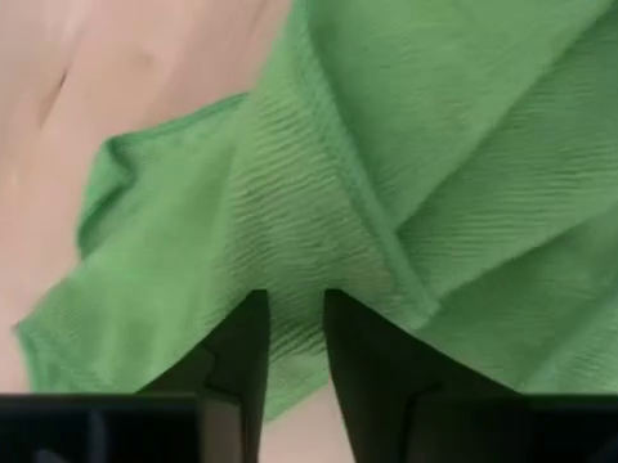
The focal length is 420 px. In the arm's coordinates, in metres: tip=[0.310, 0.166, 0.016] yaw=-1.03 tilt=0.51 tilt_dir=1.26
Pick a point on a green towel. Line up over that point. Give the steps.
Green towel: pixel (434, 171)
Spot straight below the gripper: (304, 305)
Offset right in the picture ≈ 0.031 m
Offset up in the picture ≈ 0.035 m
Picture right, in the arm's axes = (cos(yaw), sin(yaw)) = (cos(-1.03), sin(-1.03)) = (0.515, -0.857)
Picture up, in the arm's axes = (-sin(yaw), cos(yaw)) = (0.857, 0.515)
Move = offset right × picture right + offset up × picture up = 0.031 × (0.515, -0.857) + 0.035 × (0.857, 0.515) = (0.046, -0.009) m
New position = tip + move = (0.310, 0.166) + (0.046, -0.009) = (0.356, 0.157) m
Length of the move = √(0.046² + (-0.009)²) = 0.047 m
Lined up before the move (within 0.02 m)? 0.047 ≥ 0.02, so no
